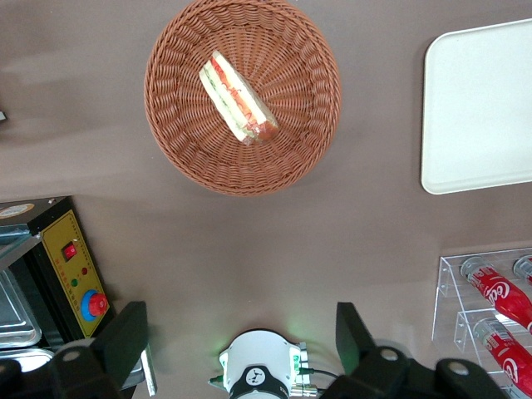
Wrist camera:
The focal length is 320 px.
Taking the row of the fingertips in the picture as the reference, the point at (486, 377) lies below it.
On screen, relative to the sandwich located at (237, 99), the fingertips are lower.
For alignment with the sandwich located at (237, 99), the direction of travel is left.
